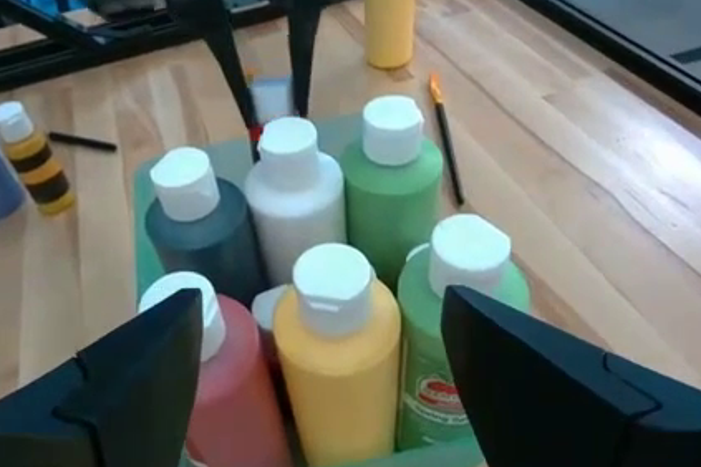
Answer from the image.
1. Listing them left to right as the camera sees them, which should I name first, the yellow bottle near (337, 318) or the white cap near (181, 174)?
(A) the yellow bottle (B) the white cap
B
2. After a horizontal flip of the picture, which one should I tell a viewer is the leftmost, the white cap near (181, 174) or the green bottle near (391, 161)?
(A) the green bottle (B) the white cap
A
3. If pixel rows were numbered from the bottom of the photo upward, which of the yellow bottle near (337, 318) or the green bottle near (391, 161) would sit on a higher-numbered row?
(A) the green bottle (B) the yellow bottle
A
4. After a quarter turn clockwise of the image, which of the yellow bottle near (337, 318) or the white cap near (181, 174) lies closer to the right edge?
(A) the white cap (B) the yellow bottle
A
